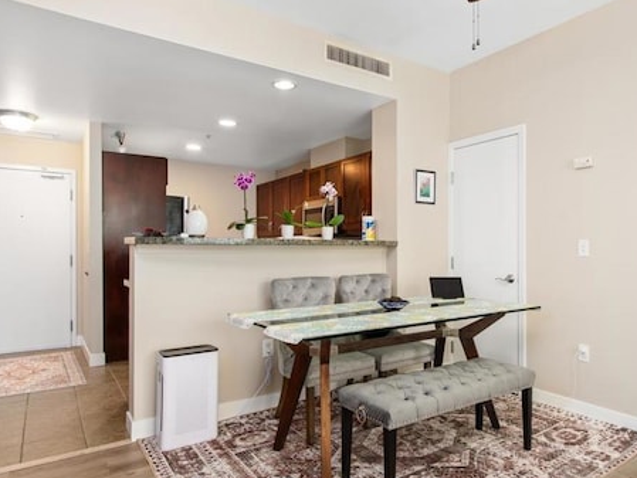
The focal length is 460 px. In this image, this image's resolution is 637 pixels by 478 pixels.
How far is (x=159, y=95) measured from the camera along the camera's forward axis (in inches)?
155

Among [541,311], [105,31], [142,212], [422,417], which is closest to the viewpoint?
[422,417]

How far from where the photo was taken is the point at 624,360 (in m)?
2.72

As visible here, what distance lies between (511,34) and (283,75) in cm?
172

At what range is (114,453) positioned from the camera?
2.66 m

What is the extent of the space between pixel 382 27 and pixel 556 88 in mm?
1324

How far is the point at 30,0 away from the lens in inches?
98.2

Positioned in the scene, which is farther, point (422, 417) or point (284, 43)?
point (284, 43)

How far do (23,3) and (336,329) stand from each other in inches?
89.3

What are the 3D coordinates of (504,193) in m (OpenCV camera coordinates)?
(1.49, -0.36, 3.53)

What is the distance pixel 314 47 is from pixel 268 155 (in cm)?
318

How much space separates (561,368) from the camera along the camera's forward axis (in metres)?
3.09

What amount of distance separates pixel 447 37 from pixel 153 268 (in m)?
2.67

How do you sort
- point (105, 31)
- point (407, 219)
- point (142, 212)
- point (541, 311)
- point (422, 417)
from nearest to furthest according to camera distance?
point (422, 417) < point (105, 31) < point (541, 311) < point (407, 219) < point (142, 212)

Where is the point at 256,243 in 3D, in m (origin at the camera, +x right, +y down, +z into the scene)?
(-0.41, 0.03, 3.11)

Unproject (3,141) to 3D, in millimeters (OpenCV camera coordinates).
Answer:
(-3423, -1062, 5380)

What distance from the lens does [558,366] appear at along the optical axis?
3.11 meters

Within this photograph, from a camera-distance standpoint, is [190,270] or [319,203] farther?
[319,203]

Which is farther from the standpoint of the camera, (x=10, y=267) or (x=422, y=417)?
(x=10, y=267)

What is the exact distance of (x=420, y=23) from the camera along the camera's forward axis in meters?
3.21

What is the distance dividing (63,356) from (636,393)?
5.32 meters

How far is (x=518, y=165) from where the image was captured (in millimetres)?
3424

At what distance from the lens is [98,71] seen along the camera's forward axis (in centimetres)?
340
